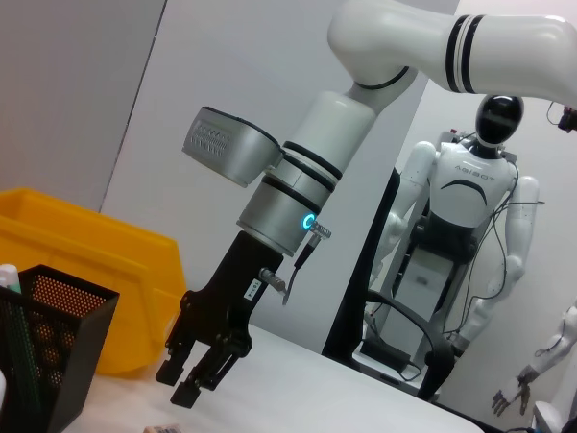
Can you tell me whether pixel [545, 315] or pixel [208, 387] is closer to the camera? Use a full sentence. In this photo, of pixel [545, 315] and pixel [208, 387], the one closer to the camera is pixel [208, 387].
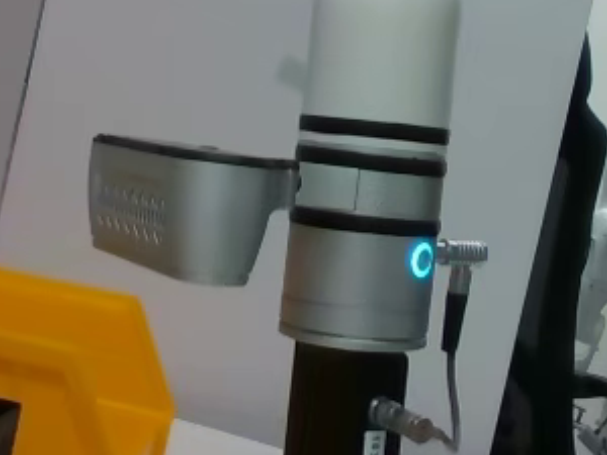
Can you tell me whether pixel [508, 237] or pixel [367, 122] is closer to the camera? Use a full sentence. In this photo, of pixel [508, 237] and pixel [367, 122], the one closer to the camera is pixel [367, 122].
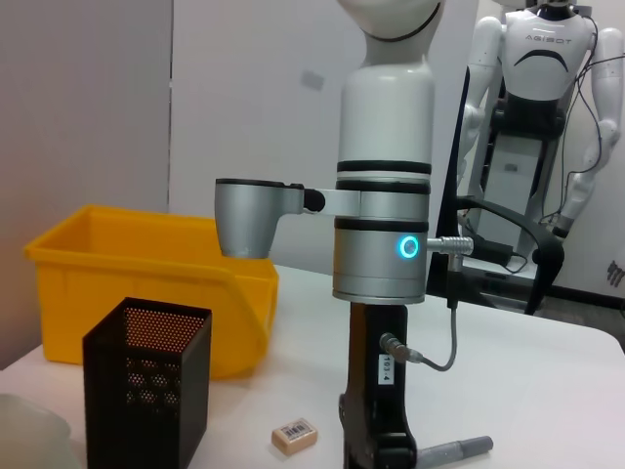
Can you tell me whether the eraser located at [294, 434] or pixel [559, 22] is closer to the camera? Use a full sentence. In this photo, of the eraser located at [294, 434] and pixel [559, 22], the one closer to the camera is the eraser located at [294, 434].
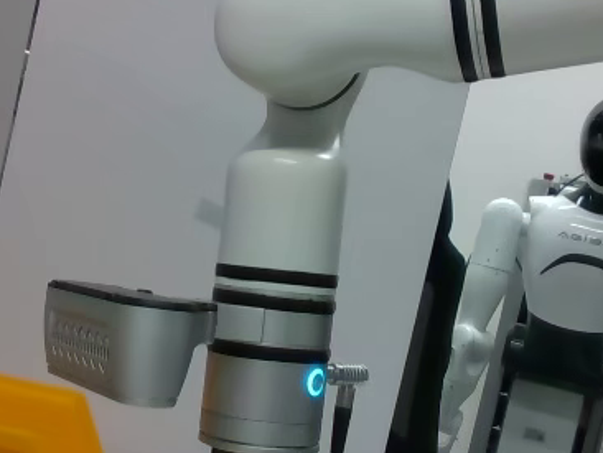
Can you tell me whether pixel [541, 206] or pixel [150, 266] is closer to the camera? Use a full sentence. In this photo, of pixel [541, 206] and pixel [150, 266], the one closer to the camera is pixel [150, 266].
